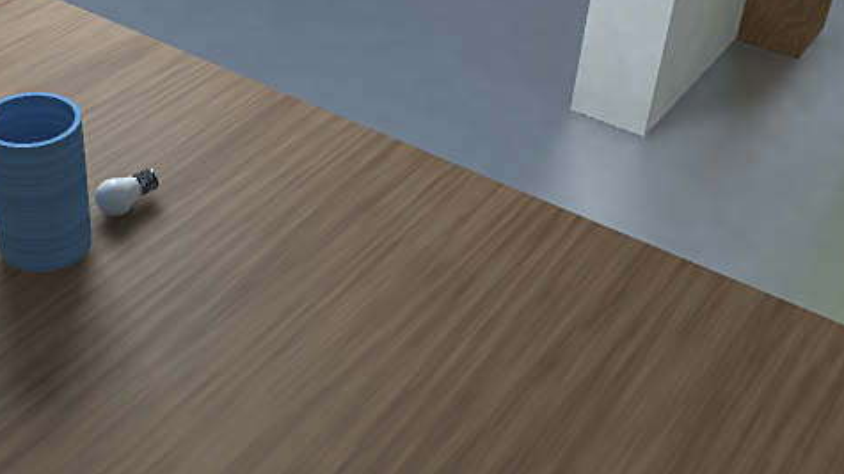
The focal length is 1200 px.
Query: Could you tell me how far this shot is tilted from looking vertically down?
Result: 52°
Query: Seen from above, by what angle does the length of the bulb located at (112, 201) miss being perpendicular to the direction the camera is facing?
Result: 49°
